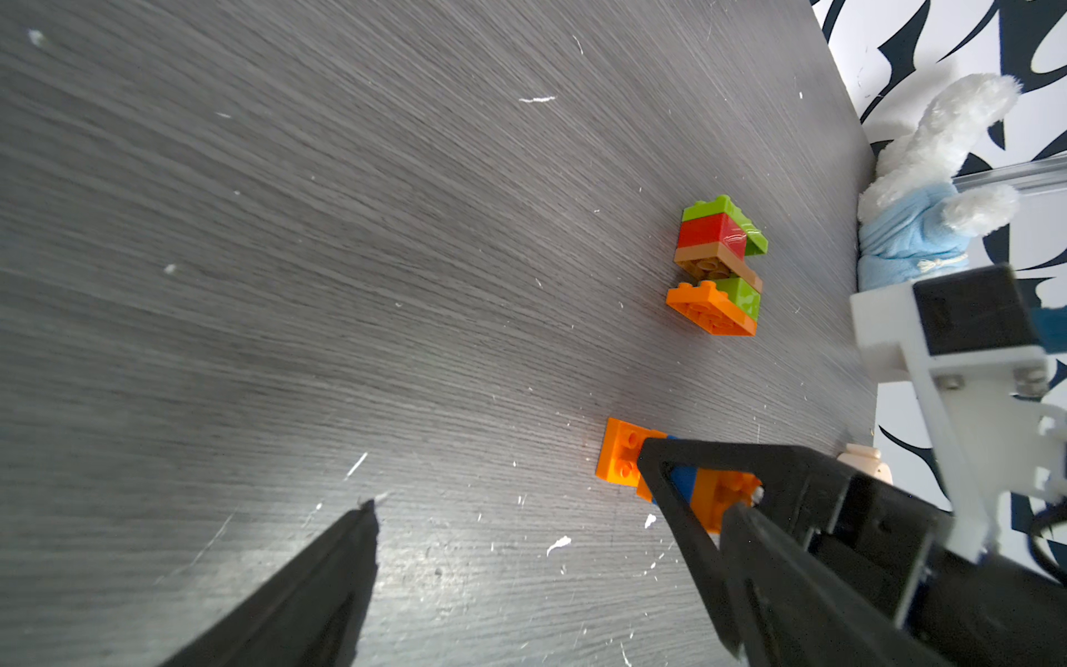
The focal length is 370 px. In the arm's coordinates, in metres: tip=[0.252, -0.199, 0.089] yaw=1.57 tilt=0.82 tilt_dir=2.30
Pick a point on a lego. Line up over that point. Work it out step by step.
Lego: at (709, 260)
Where the gripper would land: (430, 458)
Offset right in the picture ≈ 0.175 m
Offset up in the picture ≈ 0.093 m
Picture right, in the arm's axes = (cos(yaw), sin(yaw)) = (cos(1.57), sin(1.57)) = (0.001, 1.000)
Picture up, in the arm's axes = (-sin(yaw), cos(yaw)) = (-1.000, 0.001)
Move = offset right × picture right + offset up × picture up = 0.175 × (0.001, 1.000) + 0.093 × (-1.000, 0.001) = (-0.093, 0.175) m
Goal = tip + move = (0.252, -0.199) + (-0.093, 0.175) = (0.159, -0.024) m
Distance to move = √((-0.093)² + 0.175²) = 0.198 m
Lined up before the move (within 0.02 m)? 0.198 ≥ 0.02, so no
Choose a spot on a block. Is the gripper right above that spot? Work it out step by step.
Block: at (706, 304)
Where the gripper would land: (430, 458)
Offset right in the picture ≈ 0.165 m
Offset up in the picture ≈ 0.065 m
Picture right, in the arm's axes = (cos(yaw), sin(yaw)) = (cos(1.57), sin(1.57)) = (0.001, 1.000)
Picture up, in the arm's axes = (-sin(yaw), cos(yaw)) = (-1.000, 0.001)
Move = offset right × picture right + offset up × picture up = 0.165 × (0.001, 1.000) + 0.065 × (-1.000, 0.001) = (-0.065, 0.165) m
Goal = tip + move = (0.252, -0.199) + (-0.065, 0.165) = (0.187, -0.034) m
Distance to move = √((-0.065)² + 0.165²) = 0.177 m
Lined up (within 0.02 m)? 0.177 ≥ 0.02, so no
